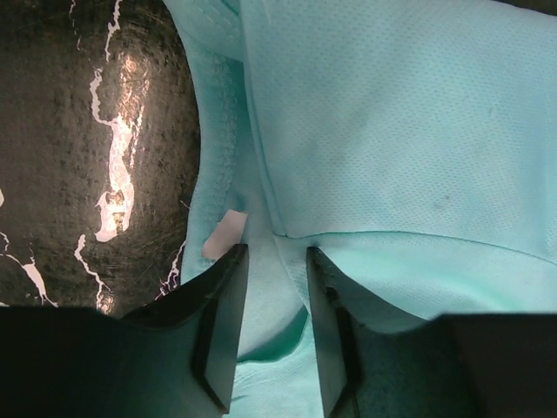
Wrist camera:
1. Could you estimate how far the white tag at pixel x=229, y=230 is from the gripper's fingertips in each direction? Please give signed x, y, z in millimetres, where the axes are x right, y down, z forward.
[-20, -12, -5]
